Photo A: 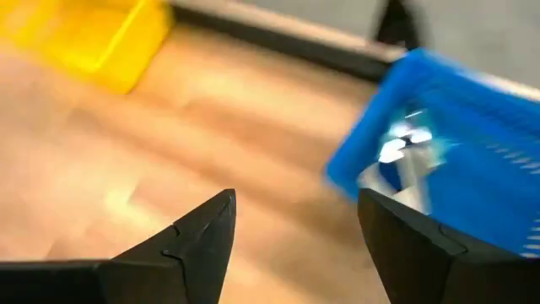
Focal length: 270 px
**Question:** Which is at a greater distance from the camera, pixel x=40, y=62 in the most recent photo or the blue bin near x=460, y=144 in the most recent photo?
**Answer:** Pixel x=40, y=62 in the most recent photo

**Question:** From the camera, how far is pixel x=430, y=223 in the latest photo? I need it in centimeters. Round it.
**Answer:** About 7 centimeters

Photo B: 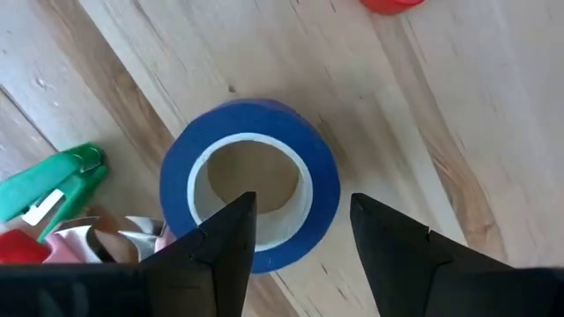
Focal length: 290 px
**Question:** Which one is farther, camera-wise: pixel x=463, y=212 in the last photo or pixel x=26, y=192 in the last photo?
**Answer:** Pixel x=463, y=212 in the last photo

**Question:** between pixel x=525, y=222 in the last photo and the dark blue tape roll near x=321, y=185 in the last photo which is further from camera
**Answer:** Pixel x=525, y=222 in the last photo

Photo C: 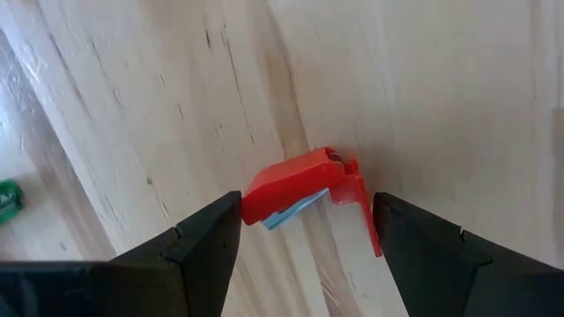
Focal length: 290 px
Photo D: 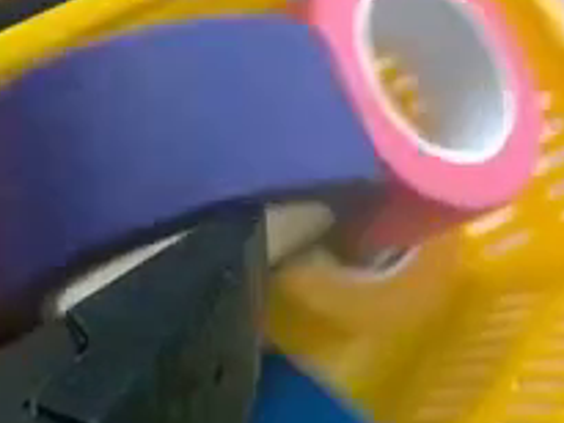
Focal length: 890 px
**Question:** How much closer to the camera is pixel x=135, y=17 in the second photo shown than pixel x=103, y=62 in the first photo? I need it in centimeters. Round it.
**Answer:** 13 centimeters

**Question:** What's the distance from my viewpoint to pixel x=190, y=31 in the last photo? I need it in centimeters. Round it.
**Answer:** About 13 centimeters

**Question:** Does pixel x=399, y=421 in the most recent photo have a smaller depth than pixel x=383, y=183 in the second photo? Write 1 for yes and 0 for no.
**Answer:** 0

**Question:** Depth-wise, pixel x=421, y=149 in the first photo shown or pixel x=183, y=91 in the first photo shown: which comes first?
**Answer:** Pixel x=421, y=149 in the first photo shown

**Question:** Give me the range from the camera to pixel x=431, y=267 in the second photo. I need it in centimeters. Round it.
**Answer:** About 6 centimeters

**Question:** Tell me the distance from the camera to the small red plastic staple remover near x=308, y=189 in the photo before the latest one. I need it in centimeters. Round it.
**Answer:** About 10 centimeters

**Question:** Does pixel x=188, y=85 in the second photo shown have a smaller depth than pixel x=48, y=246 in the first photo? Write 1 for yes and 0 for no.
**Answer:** 1

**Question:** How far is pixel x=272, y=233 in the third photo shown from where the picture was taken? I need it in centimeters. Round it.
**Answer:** About 12 centimeters

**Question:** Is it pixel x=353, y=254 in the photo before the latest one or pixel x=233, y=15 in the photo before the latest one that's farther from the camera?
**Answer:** Pixel x=353, y=254 in the photo before the latest one

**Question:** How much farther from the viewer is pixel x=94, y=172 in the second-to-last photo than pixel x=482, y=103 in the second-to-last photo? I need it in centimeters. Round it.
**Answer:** About 2 centimeters

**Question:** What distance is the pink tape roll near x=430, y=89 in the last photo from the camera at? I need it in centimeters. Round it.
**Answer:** About 18 centimeters

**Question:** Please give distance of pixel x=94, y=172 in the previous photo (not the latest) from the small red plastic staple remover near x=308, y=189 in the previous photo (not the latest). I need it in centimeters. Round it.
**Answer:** About 9 centimeters

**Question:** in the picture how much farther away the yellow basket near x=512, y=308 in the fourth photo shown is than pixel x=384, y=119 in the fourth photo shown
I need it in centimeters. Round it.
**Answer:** About 5 centimeters

